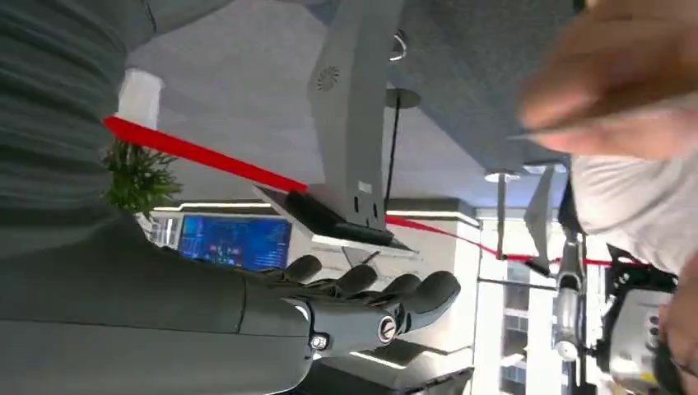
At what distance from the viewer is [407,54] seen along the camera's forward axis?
1828 millimetres

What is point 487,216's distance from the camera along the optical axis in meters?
4.924

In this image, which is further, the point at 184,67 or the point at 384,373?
the point at 384,373

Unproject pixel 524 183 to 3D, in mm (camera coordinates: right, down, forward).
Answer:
(1822, -170, 3696)

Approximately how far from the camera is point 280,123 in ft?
9.941

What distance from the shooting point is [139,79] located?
2392mm

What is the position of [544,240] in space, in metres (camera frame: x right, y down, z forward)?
(1.590, 0.331, 2.893)

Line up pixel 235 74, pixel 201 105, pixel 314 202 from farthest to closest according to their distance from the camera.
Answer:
pixel 201 105, pixel 235 74, pixel 314 202

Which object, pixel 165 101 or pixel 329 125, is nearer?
pixel 329 125

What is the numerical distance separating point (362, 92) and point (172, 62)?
1654 millimetres

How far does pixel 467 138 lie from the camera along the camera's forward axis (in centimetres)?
284.6

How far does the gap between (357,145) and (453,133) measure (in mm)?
1902

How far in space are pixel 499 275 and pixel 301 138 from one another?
3.222 m

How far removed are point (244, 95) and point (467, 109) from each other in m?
1.568

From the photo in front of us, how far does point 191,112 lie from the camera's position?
3043mm

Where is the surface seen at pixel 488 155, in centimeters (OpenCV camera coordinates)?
(124.5, -39.8, 319.1)

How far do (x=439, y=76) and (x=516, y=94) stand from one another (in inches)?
19.18

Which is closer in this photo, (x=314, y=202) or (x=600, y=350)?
(x=314, y=202)

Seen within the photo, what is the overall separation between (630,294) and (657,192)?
1.133 m

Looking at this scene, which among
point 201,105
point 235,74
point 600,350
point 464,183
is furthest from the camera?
point 464,183

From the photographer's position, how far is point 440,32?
1.620m

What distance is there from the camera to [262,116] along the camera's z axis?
115.74 inches

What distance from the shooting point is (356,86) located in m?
1.129
